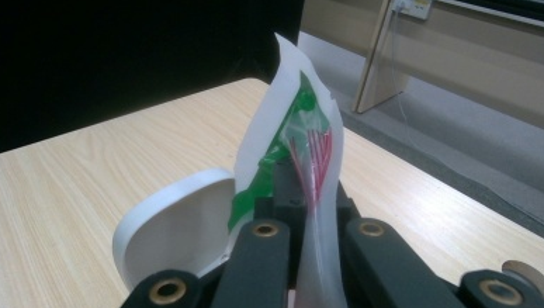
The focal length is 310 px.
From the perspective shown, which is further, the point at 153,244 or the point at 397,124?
the point at 397,124

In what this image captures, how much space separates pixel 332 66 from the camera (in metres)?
2.300

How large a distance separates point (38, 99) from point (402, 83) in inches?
81.39

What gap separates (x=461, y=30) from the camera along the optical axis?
134.9cm

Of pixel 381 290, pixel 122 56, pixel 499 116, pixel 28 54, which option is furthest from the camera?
pixel 499 116

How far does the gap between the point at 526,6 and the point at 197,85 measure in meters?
1.201

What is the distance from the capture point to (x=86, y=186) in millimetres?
372

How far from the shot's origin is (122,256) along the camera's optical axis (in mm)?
126

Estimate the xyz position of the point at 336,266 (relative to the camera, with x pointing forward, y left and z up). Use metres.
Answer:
(0.073, -0.015, -0.027)

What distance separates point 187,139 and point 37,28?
16.60 inches

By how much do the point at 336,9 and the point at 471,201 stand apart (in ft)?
5.090

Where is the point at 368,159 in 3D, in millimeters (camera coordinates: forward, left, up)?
(470, -149, -9)

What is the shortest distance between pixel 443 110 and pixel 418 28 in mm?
810

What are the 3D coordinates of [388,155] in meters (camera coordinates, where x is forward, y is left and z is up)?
(0.483, -0.185, -0.002)

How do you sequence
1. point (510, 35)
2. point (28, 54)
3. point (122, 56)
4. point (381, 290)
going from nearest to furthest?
point (381, 290), point (28, 54), point (122, 56), point (510, 35)

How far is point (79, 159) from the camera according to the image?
1.335 ft

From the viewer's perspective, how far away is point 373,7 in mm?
1553

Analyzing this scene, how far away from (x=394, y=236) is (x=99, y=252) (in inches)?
12.75

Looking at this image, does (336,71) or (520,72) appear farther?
(336,71)

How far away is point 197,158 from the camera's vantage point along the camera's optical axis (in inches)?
16.96

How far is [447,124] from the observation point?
192.6 centimetres

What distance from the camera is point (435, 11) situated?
1.384 m

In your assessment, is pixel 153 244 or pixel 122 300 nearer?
pixel 153 244
